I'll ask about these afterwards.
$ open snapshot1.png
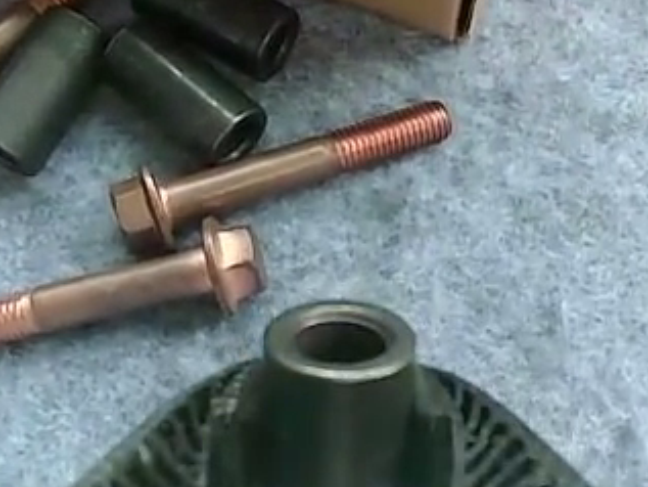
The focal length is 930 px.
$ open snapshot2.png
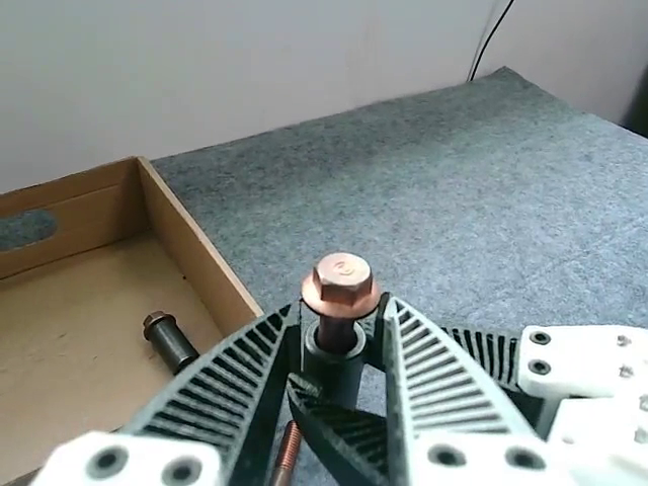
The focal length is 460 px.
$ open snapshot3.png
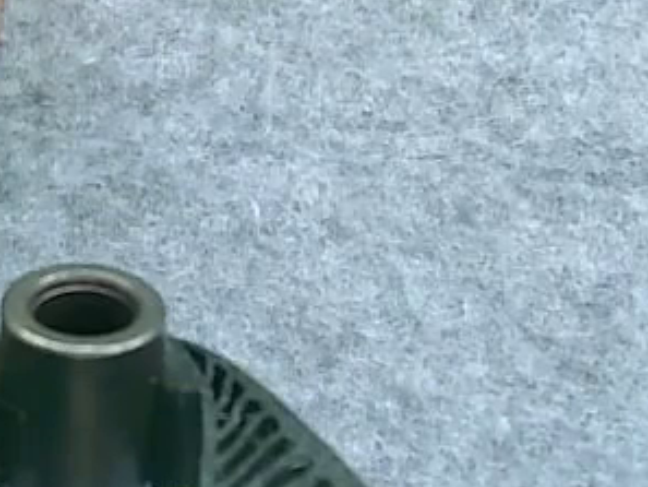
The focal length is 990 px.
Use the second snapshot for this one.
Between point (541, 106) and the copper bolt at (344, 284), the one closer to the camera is the copper bolt at (344, 284).
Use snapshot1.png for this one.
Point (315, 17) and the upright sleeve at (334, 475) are 13.6 centimetres apart.
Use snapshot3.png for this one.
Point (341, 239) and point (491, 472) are 5.1 centimetres apart.
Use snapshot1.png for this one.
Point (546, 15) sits 22.0 centimetres from the camera.
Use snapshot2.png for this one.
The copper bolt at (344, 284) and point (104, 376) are 20.3 centimetres apart.
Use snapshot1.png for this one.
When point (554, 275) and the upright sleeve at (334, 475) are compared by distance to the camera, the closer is the upright sleeve at (334, 475).
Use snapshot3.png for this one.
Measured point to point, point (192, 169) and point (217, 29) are 3.5 centimetres apart.
